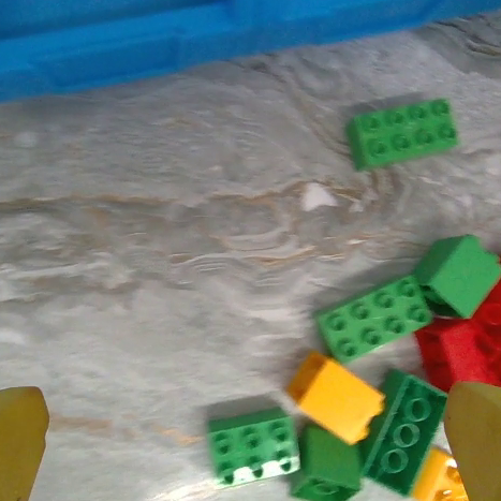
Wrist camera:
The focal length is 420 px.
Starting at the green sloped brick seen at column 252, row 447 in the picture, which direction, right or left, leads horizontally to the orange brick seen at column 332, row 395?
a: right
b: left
a
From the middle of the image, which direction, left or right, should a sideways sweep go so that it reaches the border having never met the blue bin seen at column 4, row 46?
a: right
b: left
a
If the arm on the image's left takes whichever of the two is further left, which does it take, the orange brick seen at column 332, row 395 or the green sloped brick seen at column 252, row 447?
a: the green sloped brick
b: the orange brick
a
